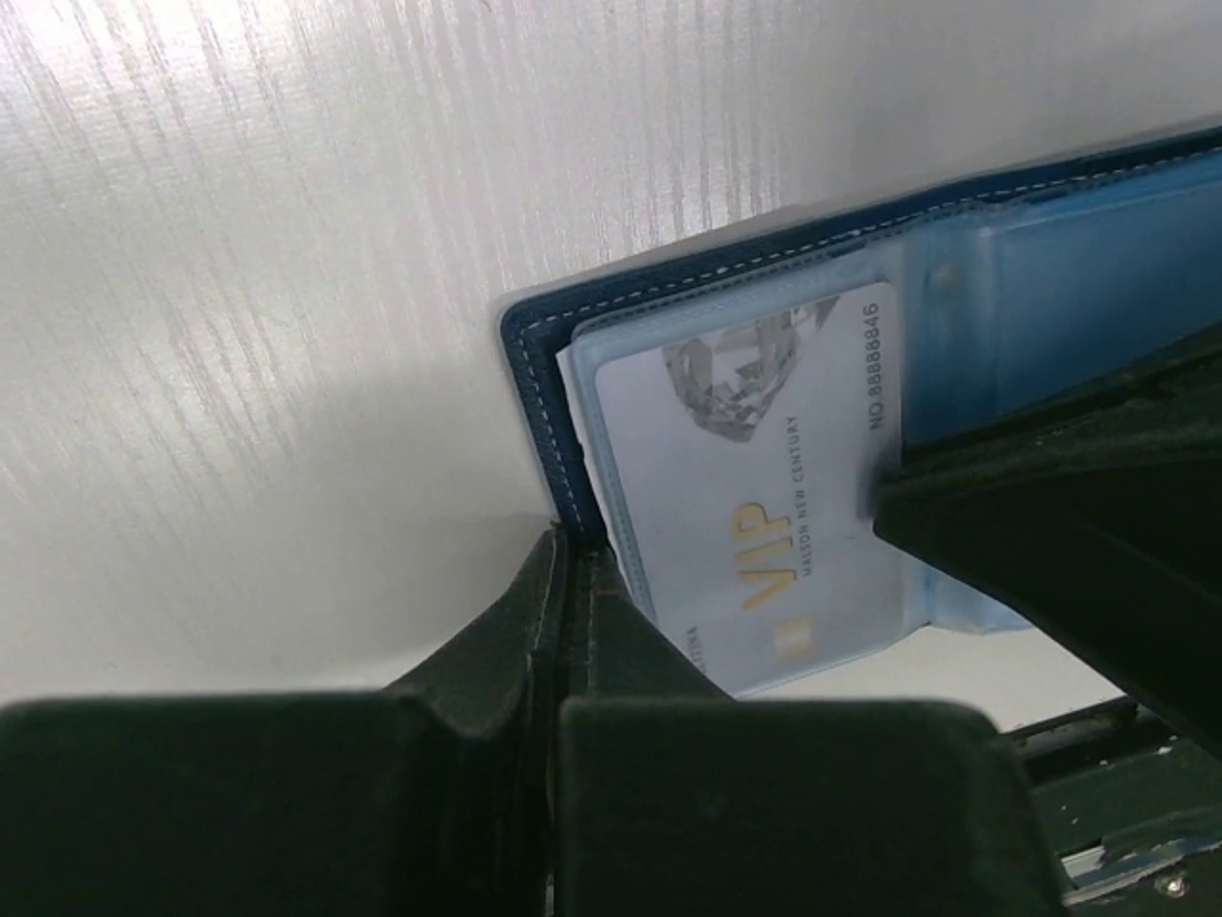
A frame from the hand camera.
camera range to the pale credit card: 14 centimeters
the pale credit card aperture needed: 5 centimeters
